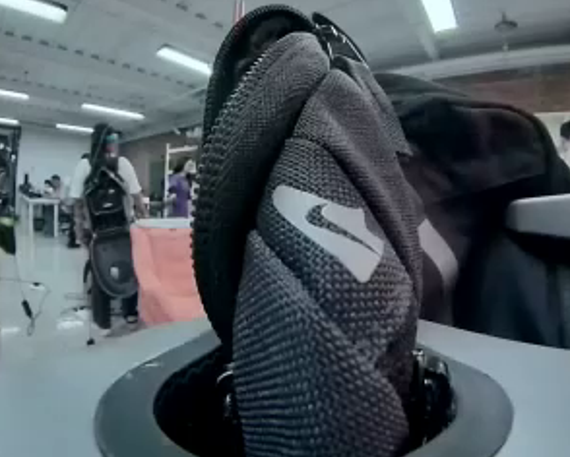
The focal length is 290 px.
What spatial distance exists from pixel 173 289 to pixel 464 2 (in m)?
3.46

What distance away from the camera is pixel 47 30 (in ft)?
7.85

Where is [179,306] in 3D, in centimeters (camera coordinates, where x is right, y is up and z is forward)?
(-60.4, -46.6, 167.4)

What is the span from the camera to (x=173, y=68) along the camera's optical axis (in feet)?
12.37

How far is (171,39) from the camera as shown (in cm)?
265.3

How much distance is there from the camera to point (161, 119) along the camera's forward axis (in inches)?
198.28

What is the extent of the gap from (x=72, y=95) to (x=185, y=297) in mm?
5077

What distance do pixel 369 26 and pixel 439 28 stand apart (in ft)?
2.92

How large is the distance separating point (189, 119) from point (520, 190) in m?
5.37

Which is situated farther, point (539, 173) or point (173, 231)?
point (173, 231)

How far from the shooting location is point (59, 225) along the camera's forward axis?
5.45 metres

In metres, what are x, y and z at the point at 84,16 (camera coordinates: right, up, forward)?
(-2.201, 2.148, 2.248)

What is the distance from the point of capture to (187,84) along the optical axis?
446.9 cm

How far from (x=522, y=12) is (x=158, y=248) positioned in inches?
153.86

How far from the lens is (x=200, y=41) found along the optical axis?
8.740ft

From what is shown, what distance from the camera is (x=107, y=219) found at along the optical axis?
1882 mm

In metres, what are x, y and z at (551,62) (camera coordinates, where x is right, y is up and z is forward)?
(2.797, 1.567, 2.060)

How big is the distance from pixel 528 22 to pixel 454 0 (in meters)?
0.98

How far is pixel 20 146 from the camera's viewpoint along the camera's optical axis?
4901mm
